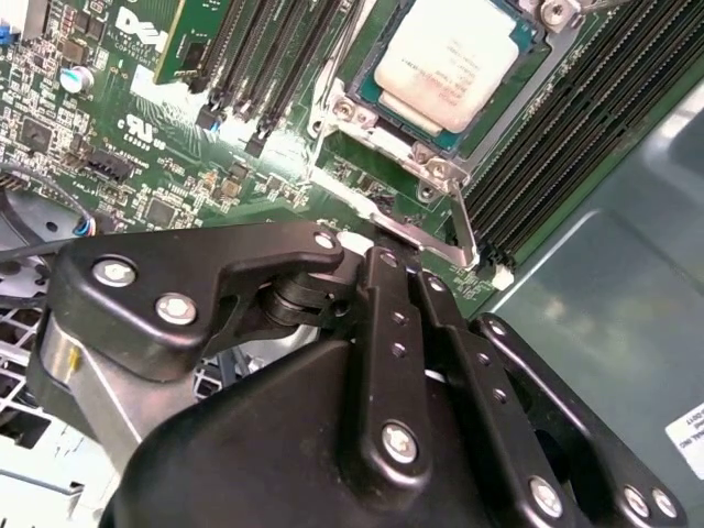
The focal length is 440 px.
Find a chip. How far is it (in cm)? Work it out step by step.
Position in the image: (35, 134)
Endpoints: (22, 130), (49, 143)
Span in pixels = √((49 − 22)² + (143 − 130)²) = 30 px
True span ≈ 1.2 cm
Depth = focal length × true span ÷ span in pixels = 440 × 1.2 ÷ 30 = 17.6 cm
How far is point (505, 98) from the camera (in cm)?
17.4
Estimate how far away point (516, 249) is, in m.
0.207
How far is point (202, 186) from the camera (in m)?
0.197
